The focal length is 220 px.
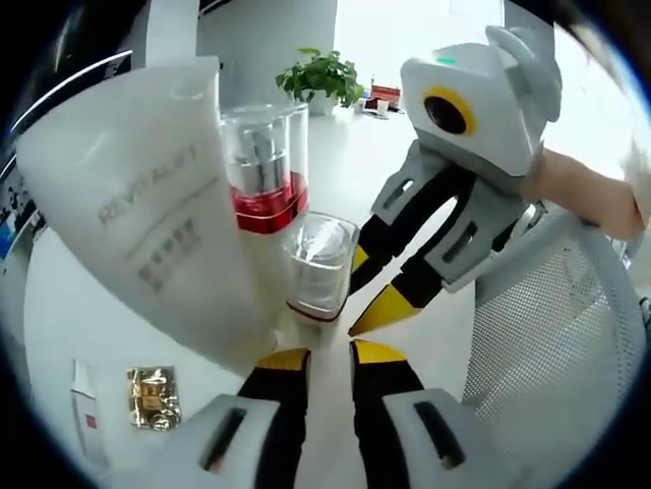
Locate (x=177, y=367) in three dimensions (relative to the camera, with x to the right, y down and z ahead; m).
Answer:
(-0.134, 0.108, 0.130)

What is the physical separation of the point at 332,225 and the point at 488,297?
21.6 cm

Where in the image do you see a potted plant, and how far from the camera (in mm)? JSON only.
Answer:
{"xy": [321, 76], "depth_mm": 662}

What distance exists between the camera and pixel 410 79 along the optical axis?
0.070 m

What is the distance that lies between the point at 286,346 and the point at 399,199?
143 millimetres

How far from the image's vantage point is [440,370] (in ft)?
0.483

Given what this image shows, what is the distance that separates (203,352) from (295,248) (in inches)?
2.34

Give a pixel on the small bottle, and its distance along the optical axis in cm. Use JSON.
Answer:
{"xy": [321, 265], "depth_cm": 7.7}

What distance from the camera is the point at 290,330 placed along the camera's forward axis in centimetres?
17.2

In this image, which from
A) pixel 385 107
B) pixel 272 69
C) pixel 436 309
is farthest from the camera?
pixel 272 69

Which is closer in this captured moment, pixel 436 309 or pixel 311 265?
pixel 311 265

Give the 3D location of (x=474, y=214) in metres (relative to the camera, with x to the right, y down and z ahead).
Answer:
(0.077, -0.016, 0.095)

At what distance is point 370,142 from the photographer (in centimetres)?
57.2

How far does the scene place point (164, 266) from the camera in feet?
0.142

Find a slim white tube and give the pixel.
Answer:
(83, 408)

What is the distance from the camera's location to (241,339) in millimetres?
87

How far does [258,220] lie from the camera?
0.083 m

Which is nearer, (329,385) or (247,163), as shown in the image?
(247,163)

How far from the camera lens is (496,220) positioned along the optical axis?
0.086m

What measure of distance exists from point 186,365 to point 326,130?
692 mm

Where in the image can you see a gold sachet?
(153, 397)
